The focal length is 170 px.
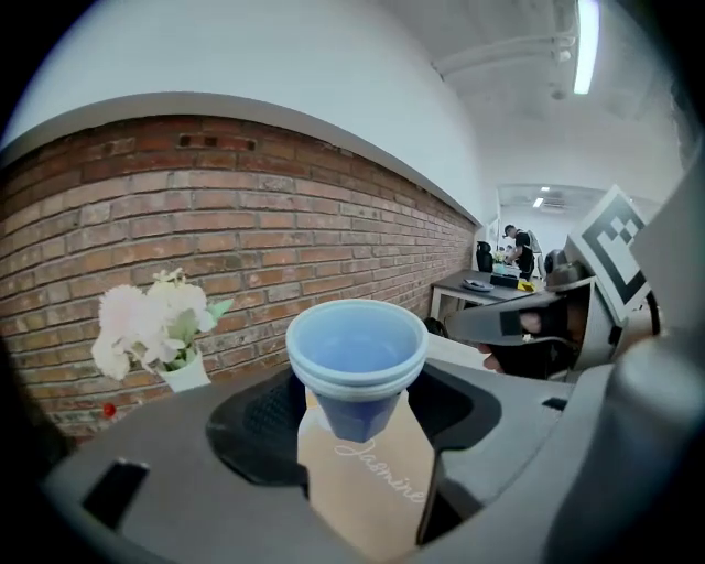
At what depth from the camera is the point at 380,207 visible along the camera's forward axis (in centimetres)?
76.2

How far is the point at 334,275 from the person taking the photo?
65.1cm

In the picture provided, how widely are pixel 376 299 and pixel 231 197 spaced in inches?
28.85

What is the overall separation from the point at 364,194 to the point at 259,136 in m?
0.46

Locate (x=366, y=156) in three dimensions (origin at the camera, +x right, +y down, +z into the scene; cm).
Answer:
(5.4, -50.5, 58.7)

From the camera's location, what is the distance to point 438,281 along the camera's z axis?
1368 millimetres

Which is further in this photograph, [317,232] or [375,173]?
[375,173]

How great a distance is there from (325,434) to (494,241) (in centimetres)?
356.1

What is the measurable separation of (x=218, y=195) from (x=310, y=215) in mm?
289

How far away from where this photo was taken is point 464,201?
1.25 m

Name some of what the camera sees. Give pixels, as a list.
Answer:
- cup (356, 358)

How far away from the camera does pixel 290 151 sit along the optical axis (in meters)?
0.45

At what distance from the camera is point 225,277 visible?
0.40 meters

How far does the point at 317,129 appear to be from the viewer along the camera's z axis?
40.0 centimetres

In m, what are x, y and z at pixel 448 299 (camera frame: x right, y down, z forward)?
(1.074, 0.204, 1.716)

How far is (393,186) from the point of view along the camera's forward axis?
0.80 m

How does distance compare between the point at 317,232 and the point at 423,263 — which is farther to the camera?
the point at 423,263
